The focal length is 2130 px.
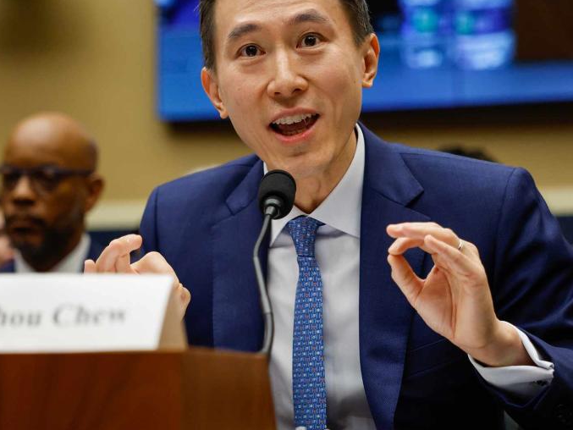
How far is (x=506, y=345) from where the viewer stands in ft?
9.07

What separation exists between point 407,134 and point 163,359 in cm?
600

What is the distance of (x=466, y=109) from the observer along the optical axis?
7726mm

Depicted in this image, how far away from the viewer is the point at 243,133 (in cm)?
354

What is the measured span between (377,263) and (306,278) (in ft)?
0.39

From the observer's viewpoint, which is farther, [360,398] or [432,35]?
[432,35]

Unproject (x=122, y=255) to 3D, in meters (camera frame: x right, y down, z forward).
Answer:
(-0.21, 0.05, 2.74)

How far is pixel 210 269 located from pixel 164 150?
4.49 meters

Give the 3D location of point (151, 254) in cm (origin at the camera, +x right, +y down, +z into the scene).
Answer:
(-18, 5, 283)

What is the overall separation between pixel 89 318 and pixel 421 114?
5.89 meters

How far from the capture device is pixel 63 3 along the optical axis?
27.6ft

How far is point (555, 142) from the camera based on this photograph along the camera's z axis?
7.67 metres

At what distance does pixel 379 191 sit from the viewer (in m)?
3.57

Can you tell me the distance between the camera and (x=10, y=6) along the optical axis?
27.8 feet

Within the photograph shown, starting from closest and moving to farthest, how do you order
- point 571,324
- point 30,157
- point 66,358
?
point 66,358, point 571,324, point 30,157

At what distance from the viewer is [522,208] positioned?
136 inches

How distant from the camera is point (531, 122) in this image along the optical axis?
768 cm

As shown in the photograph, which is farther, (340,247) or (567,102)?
(567,102)

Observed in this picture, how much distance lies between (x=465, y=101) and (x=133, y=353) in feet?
19.0

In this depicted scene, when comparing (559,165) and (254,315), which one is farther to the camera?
(559,165)

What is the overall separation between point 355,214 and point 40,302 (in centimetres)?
162

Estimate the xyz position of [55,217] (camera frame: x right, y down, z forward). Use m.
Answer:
(-0.76, 0.01, 6.98)

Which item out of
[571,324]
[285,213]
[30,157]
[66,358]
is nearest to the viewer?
[66,358]
